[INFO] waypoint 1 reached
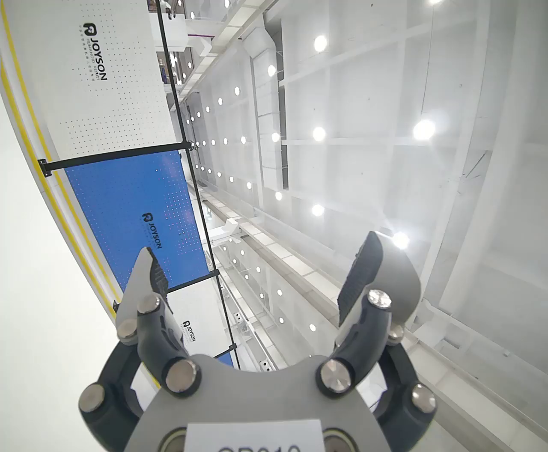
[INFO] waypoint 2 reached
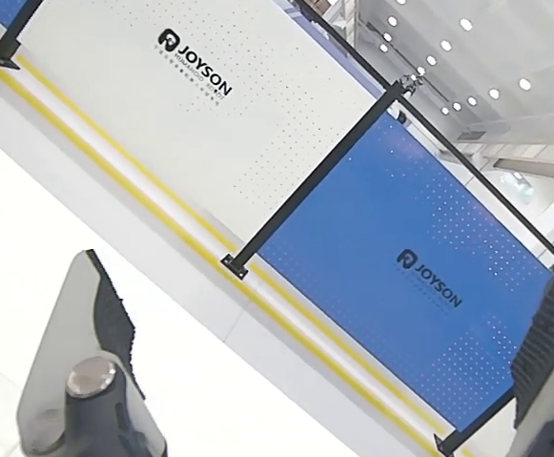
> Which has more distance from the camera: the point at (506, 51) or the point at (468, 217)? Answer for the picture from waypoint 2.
the point at (506, 51)
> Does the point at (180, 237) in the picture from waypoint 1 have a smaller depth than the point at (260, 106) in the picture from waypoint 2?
nope
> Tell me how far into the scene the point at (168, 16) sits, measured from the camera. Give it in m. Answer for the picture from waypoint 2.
1.64 metres
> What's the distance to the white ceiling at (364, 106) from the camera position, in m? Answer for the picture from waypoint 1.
4.03 metres
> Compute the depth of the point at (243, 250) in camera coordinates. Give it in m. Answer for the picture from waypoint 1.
7.41 metres
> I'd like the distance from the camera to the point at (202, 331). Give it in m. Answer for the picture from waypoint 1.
2.64 metres
